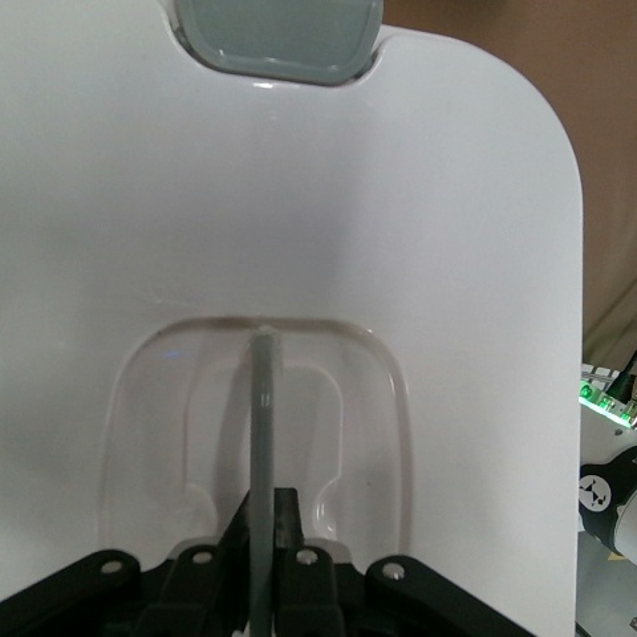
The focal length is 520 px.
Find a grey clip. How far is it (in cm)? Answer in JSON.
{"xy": [278, 20], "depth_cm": 17.2}
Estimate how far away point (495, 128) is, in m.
0.191
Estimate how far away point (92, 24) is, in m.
0.165
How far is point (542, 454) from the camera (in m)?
0.211
